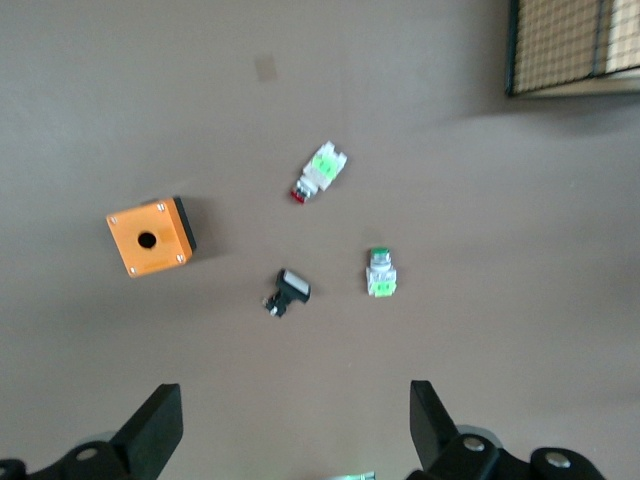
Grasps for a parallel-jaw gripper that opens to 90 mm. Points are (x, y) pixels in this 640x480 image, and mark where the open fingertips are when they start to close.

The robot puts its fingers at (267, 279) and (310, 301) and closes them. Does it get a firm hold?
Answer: Yes

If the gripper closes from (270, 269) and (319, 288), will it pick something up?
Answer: Yes

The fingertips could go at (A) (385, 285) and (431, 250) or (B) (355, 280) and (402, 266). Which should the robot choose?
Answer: B

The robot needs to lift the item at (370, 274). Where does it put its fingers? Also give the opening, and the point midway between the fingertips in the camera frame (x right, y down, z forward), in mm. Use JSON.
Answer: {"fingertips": [[359, 270], [399, 267]], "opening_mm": 58, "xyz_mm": [80, 35, 551]}

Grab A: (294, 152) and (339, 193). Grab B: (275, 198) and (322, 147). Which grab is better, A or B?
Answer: A

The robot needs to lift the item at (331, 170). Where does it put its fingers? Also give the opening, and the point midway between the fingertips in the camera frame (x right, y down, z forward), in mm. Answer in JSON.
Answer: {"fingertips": [[299, 160], [332, 188]], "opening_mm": 57, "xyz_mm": [-9, -91, 508]}

